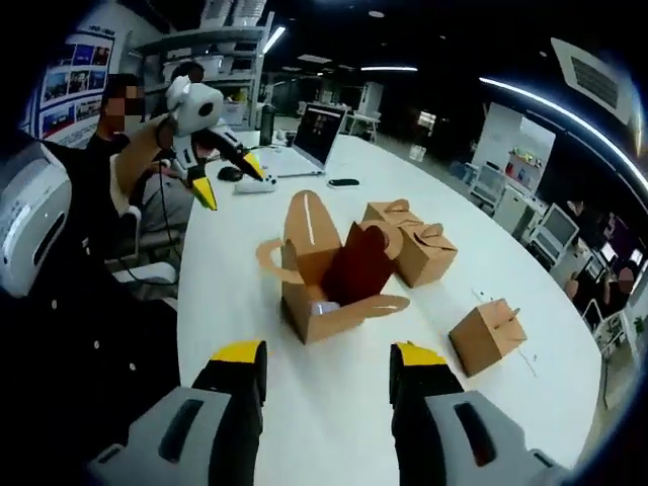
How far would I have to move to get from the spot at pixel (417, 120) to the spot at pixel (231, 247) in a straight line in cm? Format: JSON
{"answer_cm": 541.3}
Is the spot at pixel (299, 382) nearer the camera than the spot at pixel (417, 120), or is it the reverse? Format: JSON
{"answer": "spot at pixel (299, 382)"}
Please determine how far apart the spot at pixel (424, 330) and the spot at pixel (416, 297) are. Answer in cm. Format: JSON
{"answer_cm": 7.4}
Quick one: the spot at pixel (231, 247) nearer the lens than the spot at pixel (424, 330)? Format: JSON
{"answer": false}
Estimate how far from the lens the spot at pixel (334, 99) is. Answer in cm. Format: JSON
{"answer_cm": 494.5}
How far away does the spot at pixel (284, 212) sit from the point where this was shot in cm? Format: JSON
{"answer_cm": 53.0}
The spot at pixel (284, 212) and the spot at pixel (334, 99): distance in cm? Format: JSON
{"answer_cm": 590.9}
